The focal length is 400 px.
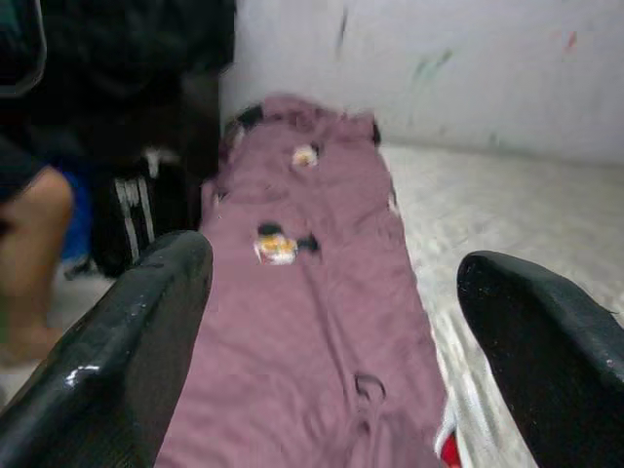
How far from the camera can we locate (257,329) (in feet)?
1.826

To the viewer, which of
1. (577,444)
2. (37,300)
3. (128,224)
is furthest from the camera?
(128,224)

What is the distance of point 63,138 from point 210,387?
87.1 cm

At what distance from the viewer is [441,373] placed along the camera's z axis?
0.518 metres

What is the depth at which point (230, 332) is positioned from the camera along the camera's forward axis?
1.782 feet

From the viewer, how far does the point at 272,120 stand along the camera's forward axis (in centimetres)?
126.1

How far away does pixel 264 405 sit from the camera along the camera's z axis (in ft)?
1.445

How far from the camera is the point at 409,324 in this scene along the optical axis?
0.569m

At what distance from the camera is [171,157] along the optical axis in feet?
3.516

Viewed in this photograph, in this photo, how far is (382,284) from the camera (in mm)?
653

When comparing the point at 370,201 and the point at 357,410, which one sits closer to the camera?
the point at 357,410

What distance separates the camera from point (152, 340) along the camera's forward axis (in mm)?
65

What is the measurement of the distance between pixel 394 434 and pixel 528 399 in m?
0.341

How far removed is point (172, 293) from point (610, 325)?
0.074m

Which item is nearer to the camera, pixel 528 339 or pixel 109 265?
pixel 528 339

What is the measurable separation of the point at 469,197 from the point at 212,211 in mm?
665

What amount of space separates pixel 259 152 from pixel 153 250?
1034mm

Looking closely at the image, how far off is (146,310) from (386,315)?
0.551 metres

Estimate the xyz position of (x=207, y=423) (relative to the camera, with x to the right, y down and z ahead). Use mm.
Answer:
(-112, 198, 411)

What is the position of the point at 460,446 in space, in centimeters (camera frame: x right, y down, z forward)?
(16.2, 23.7, 43.9)

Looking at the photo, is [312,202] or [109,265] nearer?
[312,202]

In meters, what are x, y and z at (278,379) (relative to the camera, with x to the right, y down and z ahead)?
(-0.044, 0.176, 0.476)

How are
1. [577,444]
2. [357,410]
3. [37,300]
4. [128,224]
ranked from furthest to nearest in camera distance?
[128,224] → [37,300] → [357,410] → [577,444]
